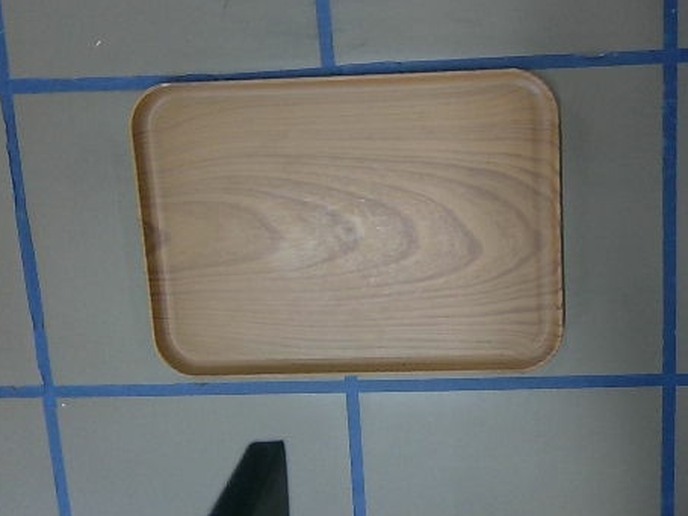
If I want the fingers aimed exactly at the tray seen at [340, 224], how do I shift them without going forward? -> 9.0 cm to the left and 0.2 cm up.
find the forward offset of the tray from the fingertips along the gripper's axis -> 36.6 cm.
